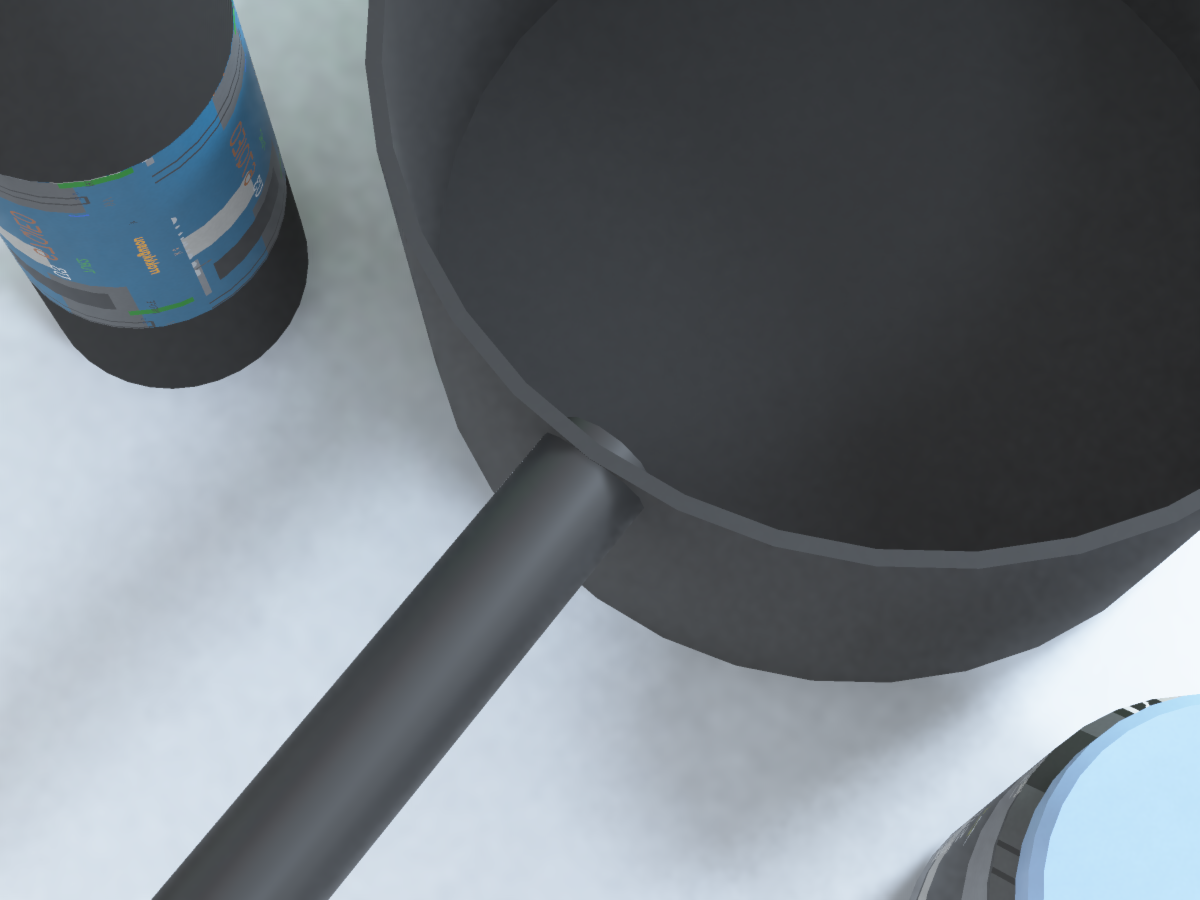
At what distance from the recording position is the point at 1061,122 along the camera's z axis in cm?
52.6

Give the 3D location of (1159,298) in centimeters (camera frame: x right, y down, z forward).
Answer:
(12.7, -3.4, 51.3)

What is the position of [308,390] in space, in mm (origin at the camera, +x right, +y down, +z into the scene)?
(-66, -13, 510)

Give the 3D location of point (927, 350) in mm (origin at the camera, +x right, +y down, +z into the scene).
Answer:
(74, -22, 509)

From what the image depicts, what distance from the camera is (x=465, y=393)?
0.442m

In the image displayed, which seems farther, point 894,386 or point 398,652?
point 894,386

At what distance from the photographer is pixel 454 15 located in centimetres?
47.8

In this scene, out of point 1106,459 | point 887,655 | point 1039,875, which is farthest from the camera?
point 1106,459

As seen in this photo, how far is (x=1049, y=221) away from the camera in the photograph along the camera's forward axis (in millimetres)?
519

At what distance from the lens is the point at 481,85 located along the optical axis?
1.717 ft

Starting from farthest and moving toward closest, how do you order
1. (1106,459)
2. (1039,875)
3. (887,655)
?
(1106,459) > (887,655) > (1039,875)

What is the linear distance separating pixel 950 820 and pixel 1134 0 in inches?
7.78

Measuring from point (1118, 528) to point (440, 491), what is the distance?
17.3cm

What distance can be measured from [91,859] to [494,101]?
193 mm

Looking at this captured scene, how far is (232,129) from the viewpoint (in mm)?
422

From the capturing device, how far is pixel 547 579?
1.240ft

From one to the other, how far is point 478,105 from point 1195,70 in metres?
0.167

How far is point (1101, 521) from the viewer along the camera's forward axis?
49.8 centimetres

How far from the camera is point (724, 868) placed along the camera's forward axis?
47.9 centimetres

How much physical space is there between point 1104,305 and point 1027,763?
0.348ft

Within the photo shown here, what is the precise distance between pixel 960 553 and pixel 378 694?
0.100m

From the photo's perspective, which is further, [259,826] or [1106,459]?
[1106,459]

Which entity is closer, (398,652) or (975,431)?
(398,652)
